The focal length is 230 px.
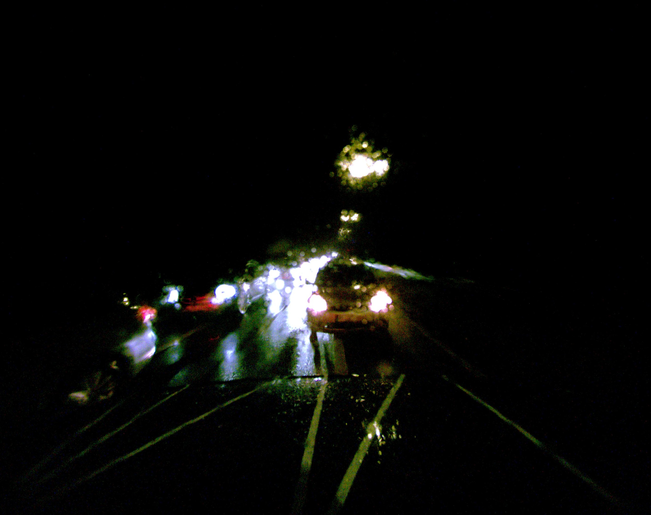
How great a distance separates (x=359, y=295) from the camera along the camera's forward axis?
4597mm

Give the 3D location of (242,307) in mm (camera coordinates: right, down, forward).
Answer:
(-2379, 1329, 6450)

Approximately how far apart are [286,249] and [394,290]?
16.8 ft

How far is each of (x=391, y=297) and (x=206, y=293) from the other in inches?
250

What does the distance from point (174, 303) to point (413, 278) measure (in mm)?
8600

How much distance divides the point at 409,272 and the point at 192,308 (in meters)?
8.63

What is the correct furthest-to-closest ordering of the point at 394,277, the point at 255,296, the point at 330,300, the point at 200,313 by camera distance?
1. the point at 394,277
2. the point at 255,296
3. the point at 200,313
4. the point at 330,300

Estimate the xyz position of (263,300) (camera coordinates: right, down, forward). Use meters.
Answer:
(-2.48, 1.56, 8.91)

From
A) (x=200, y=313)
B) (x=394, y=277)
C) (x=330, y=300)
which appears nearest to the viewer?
(x=330, y=300)

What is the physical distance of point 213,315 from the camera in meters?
5.64

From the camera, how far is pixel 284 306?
7.90 metres

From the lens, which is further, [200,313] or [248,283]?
[248,283]

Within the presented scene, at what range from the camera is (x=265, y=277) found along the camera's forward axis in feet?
29.4

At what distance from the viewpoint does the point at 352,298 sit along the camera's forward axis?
4.40 meters

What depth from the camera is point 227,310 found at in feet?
19.3

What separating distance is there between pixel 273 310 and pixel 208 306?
2199 millimetres

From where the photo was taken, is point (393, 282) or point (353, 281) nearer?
point (353, 281)

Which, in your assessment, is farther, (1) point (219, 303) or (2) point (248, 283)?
(2) point (248, 283)

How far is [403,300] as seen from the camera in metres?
8.03

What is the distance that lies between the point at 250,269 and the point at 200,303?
2329mm

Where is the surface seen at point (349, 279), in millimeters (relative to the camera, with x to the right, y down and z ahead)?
(622, 530, 6187)

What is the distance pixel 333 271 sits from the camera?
5671 millimetres

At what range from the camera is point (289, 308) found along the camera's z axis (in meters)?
7.72
